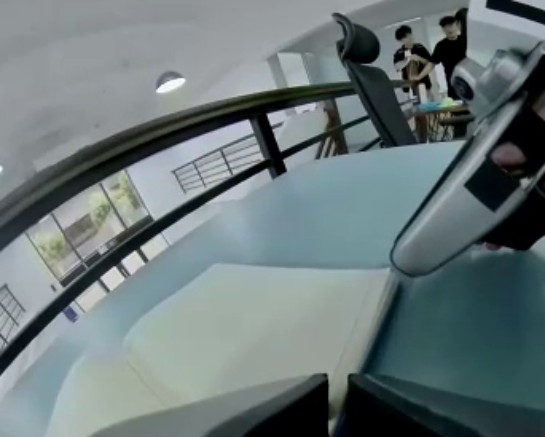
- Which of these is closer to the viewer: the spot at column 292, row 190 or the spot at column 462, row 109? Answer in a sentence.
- The spot at column 292, row 190 is closer.
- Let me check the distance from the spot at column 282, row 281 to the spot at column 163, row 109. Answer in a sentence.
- That's roughly 6.596 metres.
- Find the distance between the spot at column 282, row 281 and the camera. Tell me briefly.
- 0.198 metres.
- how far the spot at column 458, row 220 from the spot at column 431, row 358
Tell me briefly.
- Roughly 0.074 metres in a straight line.
